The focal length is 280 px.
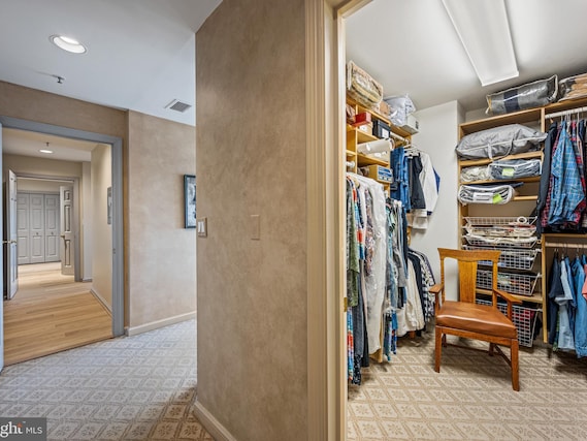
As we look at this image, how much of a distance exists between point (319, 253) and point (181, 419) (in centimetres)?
158

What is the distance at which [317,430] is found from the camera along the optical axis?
1025mm

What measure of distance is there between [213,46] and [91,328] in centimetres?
335

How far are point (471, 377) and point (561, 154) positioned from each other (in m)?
1.91

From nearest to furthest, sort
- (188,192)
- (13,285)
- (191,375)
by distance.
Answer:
(191,375) < (188,192) < (13,285)

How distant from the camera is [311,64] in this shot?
1.04 m

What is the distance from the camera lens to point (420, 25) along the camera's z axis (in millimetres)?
1858

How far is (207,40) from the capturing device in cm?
171

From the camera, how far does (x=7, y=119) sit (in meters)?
2.52

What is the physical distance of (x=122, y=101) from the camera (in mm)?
2909

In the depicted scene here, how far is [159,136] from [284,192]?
276cm

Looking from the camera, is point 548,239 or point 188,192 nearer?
point 548,239

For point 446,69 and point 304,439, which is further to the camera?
point 446,69

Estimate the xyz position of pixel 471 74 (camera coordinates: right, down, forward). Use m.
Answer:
(1.62, -1.32, 2.47)

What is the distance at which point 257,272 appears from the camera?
1.30 metres

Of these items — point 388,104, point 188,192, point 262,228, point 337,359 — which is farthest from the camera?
point 188,192

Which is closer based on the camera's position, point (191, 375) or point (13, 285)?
point (191, 375)

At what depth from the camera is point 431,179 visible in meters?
2.99

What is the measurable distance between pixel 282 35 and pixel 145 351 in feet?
9.54

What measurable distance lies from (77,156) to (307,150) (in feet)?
19.6

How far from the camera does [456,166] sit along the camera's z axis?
9.75ft

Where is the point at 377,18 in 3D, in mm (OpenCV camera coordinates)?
(548, -1318, 1805)

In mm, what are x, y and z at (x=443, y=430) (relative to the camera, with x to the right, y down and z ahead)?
(879, 1227, 1605)
